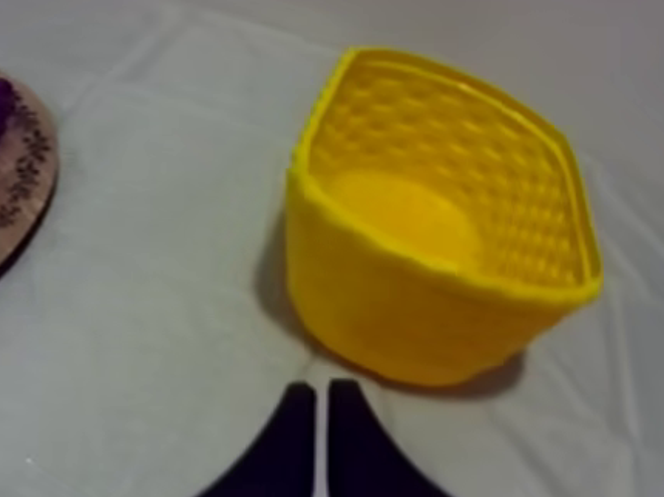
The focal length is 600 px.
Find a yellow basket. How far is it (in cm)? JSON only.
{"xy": [477, 281], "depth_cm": 27.0}
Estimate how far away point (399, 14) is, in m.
0.600
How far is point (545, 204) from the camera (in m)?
0.409
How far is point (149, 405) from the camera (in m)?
0.293
